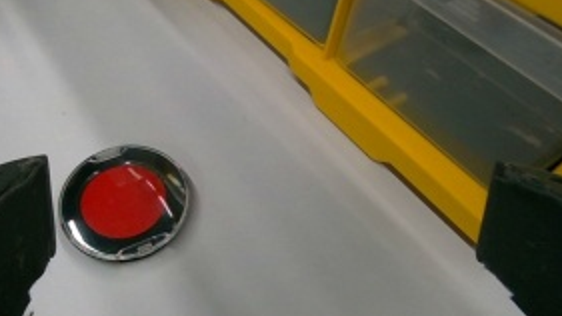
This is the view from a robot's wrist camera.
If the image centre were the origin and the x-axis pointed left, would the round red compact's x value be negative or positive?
Positive
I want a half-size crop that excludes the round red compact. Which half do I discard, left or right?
Left
